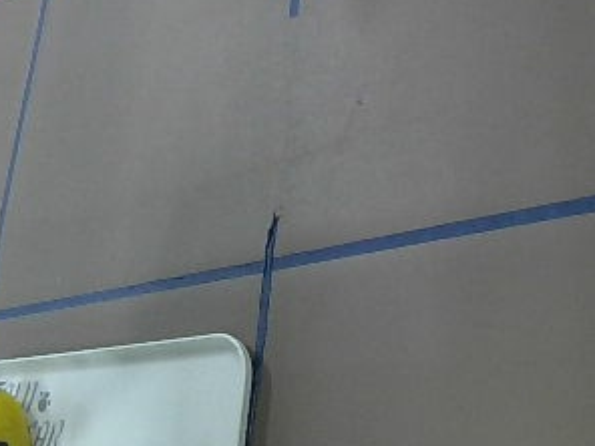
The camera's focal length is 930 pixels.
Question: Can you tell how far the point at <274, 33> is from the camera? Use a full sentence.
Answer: The point at <274, 33> lies at roughly 0.76 m from the camera.

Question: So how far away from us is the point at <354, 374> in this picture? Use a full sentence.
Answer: The point at <354, 374> sits 0.59 m from the camera.

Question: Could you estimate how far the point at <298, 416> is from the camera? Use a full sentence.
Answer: The camera is separated from the point at <298, 416> by 0.62 m.

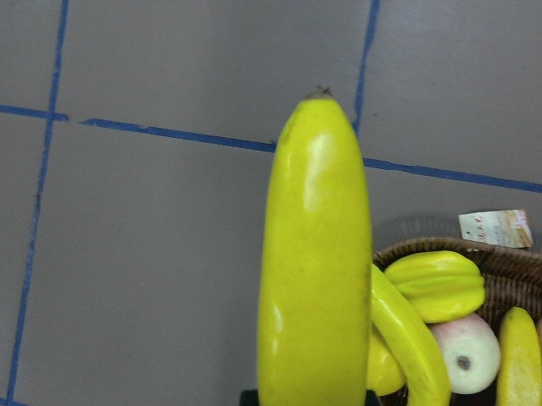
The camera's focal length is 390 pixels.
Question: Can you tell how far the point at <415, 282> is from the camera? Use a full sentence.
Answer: The point at <415, 282> lies at roughly 0.39 m from the camera.

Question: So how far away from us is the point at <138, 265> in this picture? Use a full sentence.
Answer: The point at <138, 265> sits 0.50 m from the camera.

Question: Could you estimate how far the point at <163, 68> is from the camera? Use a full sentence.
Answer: The camera is separated from the point at <163, 68> by 0.50 m.

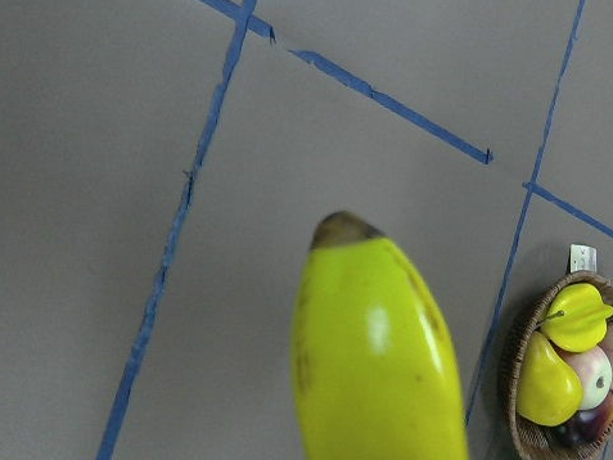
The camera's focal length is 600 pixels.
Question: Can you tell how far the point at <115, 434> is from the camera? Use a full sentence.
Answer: The point at <115, 434> lies at roughly 0.39 m from the camera.

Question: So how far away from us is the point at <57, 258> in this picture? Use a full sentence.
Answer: The point at <57, 258> sits 0.35 m from the camera.

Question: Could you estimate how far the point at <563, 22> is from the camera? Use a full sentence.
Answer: The camera is separated from the point at <563, 22> by 0.63 m.

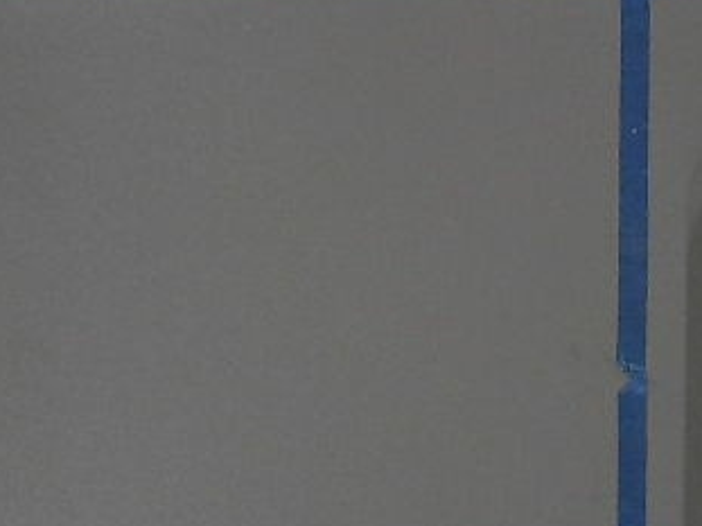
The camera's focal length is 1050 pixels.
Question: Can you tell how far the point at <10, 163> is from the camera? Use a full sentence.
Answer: The point at <10, 163> lies at roughly 0.37 m from the camera.

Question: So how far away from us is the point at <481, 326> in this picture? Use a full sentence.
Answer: The point at <481, 326> sits 0.35 m from the camera.

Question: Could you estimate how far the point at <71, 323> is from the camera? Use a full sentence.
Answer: The camera is separated from the point at <71, 323> by 0.37 m.

